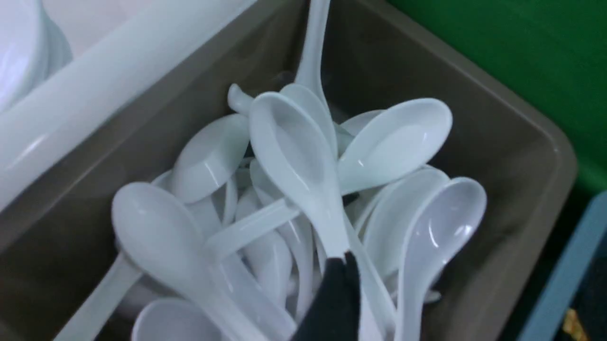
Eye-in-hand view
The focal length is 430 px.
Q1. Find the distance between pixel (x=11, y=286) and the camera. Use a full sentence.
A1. Looking through the camera, pixel (x=11, y=286) is about 0.212 m away.

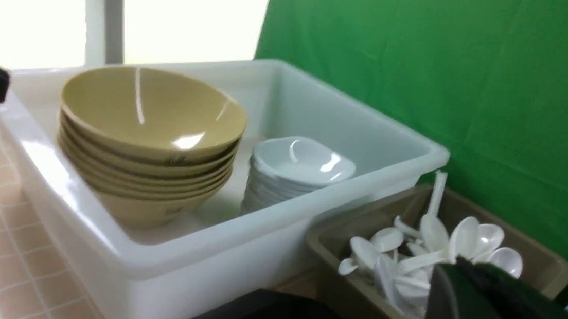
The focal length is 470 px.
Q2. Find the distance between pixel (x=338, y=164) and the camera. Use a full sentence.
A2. Looking through the camera, pixel (x=338, y=164) is about 0.606 m away.

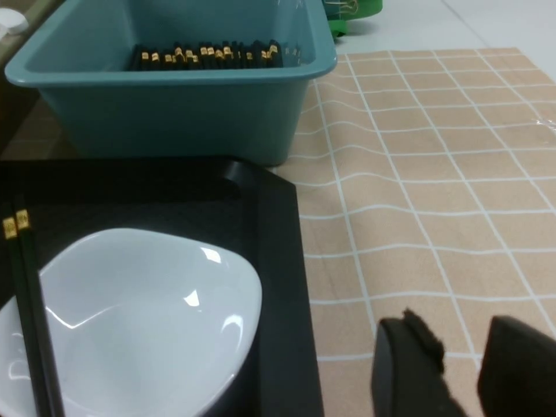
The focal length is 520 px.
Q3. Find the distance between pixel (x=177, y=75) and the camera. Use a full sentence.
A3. Looking through the camera, pixel (x=177, y=75) is about 0.350 m away.

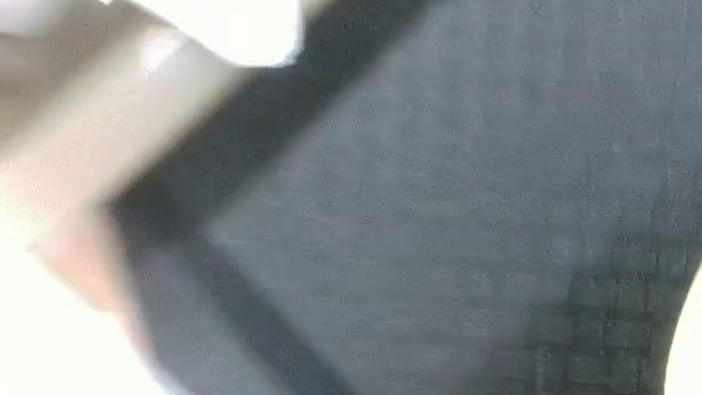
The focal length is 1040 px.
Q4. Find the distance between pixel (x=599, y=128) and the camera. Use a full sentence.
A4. Looking through the camera, pixel (x=599, y=128) is about 0.270 m away.

